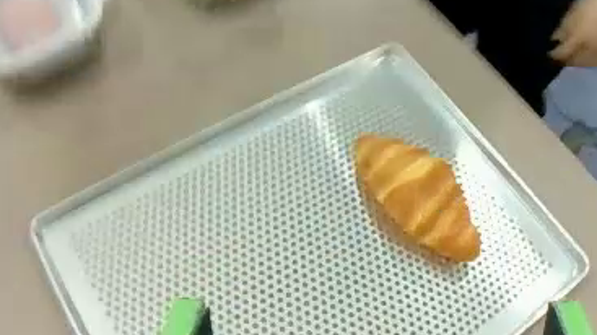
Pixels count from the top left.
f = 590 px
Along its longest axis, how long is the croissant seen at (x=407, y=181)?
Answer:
That's around 14.1 cm.
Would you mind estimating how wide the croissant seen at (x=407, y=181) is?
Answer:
The croissant seen at (x=407, y=181): about 6.6 cm.
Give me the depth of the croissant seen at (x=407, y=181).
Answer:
48.6 cm.
